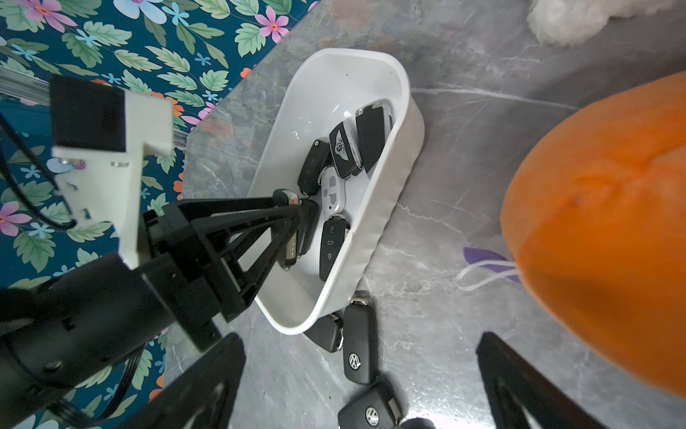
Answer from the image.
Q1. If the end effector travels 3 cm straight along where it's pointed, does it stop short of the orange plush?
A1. no

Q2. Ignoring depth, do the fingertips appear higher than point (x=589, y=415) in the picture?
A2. yes

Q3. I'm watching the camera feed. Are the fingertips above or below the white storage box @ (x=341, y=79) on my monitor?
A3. below

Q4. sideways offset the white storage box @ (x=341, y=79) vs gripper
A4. left 1.4 cm

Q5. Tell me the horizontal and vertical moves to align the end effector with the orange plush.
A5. right 8.4 cm, then up 4.9 cm

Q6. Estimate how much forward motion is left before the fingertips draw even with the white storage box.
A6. 23.4 cm

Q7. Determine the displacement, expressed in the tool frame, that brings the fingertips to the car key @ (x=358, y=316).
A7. right 0.5 cm, then down 10.1 cm, then forward 10.1 cm

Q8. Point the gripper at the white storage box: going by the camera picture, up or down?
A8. up

